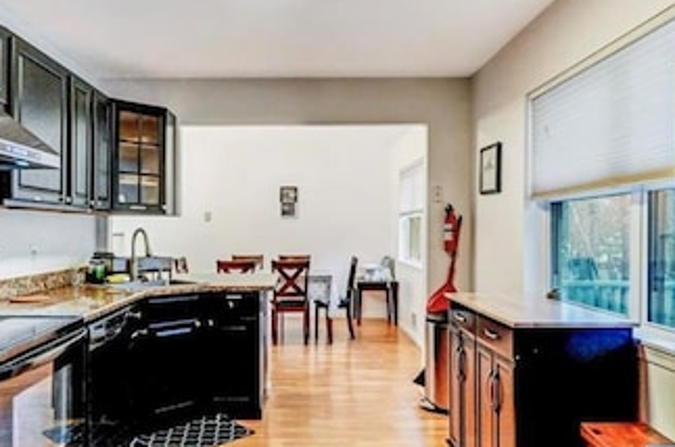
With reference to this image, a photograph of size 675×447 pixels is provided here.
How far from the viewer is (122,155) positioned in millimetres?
3890

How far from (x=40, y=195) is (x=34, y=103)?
48 cm

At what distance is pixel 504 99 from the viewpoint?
12.2 feet

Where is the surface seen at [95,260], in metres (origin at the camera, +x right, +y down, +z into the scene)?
(-1.77, 0.26, 3.89)

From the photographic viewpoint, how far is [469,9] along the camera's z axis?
9.90 ft

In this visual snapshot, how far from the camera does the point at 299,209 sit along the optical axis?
7.41 metres

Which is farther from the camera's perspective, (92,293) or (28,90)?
(92,293)

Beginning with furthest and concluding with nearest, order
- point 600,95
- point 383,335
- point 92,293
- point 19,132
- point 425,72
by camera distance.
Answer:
point 383,335 > point 425,72 > point 92,293 > point 600,95 > point 19,132

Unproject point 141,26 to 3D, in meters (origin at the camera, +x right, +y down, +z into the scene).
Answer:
(-1.16, -1.16, 3.13)

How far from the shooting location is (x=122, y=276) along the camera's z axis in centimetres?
393

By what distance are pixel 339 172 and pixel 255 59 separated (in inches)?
146

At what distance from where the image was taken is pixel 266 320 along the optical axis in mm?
3894

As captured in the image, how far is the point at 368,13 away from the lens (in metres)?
3.04

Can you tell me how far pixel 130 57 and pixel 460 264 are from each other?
2862 millimetres

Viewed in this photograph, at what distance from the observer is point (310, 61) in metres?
3.91

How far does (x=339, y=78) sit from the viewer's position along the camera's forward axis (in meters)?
4.35

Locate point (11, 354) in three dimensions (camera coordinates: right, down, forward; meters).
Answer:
(-1.09, 0.43, 1.77)

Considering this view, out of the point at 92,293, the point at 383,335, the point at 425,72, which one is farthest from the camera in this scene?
the point at 383,335

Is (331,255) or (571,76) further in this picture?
(331,255)

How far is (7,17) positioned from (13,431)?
2295 millimetres

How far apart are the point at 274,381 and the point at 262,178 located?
135 inches

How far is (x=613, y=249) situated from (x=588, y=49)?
0.93 m

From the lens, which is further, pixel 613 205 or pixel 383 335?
pixel 383 335
